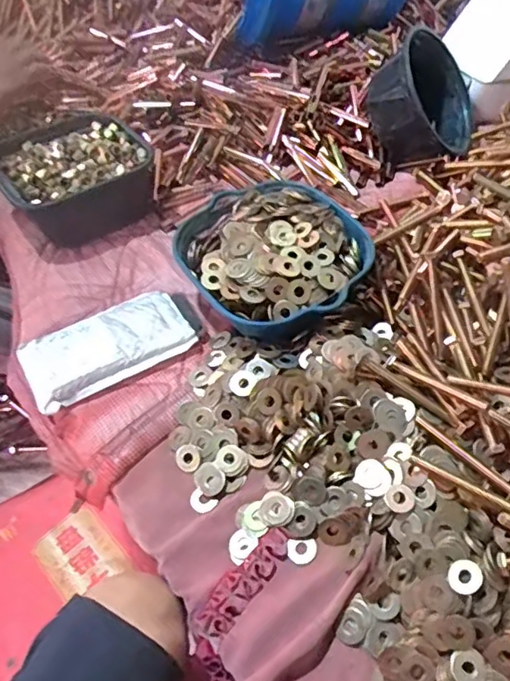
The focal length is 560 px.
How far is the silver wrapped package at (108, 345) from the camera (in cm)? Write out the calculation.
Endpoints: (28, 386), (185, 313)
True span ≈ 17.9 cm
Apparent span = sqrt((185 - 28)^2 + (386 - 313)^2) = 173 px
Distance = focal length * true span / apparent span = 560 * 17.9 / 173 = 57.9 cm
